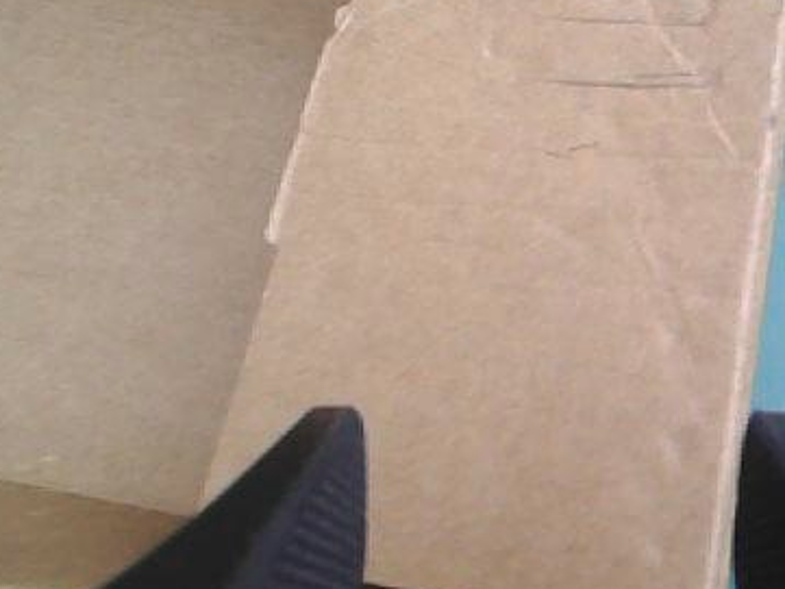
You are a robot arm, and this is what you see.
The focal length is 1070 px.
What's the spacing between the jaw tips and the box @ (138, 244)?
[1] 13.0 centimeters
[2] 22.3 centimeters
2
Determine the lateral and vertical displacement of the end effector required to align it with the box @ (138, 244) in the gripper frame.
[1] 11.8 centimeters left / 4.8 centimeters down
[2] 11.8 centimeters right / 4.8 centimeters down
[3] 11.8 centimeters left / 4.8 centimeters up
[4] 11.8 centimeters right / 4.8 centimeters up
1
